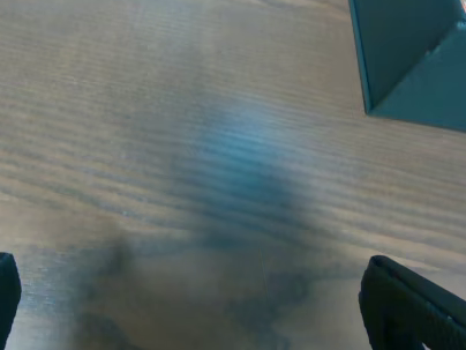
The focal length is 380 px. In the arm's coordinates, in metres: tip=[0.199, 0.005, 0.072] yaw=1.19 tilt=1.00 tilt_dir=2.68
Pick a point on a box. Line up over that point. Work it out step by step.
Box: at (457, 73)
Where the gripper would land: (160, 313)
Error right in the picture ≈ 0.148 m
Error up in the picture ≈ 0.112 m
Picture right, in the arm's axes = (cos(yaw), sin(yaw)) = (cos(1.19), sin(1.19)) = (0.372, 0.928)
Picture up, in the arm's axes = (-sin(yaw), cos(yaw)) = (-0.928, 0.372)
Move = error right × picture right + error up × picture up = 0.148 × (0.372, 0.928) + 0.112 × (-0.928, 0.372) = (-0.049, 0.179) m
Goal = tip + move = (0.199, 0.005) + (-0.049, 0.179) = (0.150, 0.184) m
Length of the move = √((-0.049)² + 0.179²) = 0.186 m
Lined up already (within 0.02 m)? 0.186 ≥ 0.02, so no
